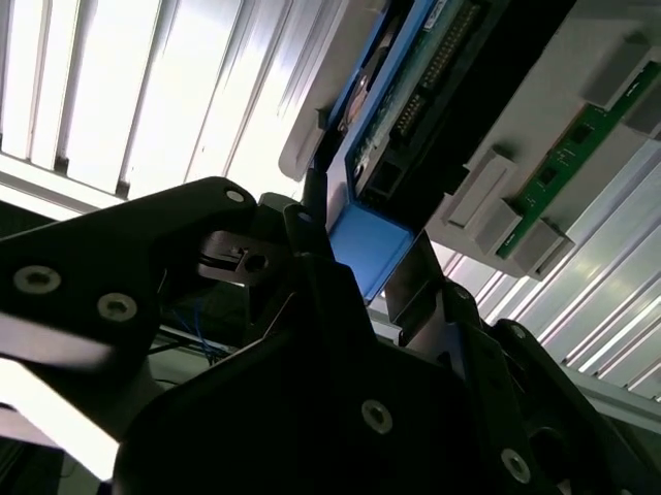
I need to know which is nearer the camera, pixel (410, 31) or pixel (448, 263).
[A] pixel (410, 31) [B] pixel (448, 263)
=> A
I need to know which is nearer the camera, pixel (308, 144) or pixel (80, 277).
[A] pixel (80, 277) [B] pixel (308, 144)
=> A
I need to know which is nearer the camera, pixel (397, 70) or pixel (106, 304).
[A] pixel (106, 304) [B] pixel (397, 70)
=> A
Between pixel (410, 31) and pixel (448, 263), how far is it?
[A] 120 millimetres [B] 213 millimetres
=> B
What is the depth value of pixel (601, 324)?
[A] 163 millimetres [B] 347 millimetres
=> B
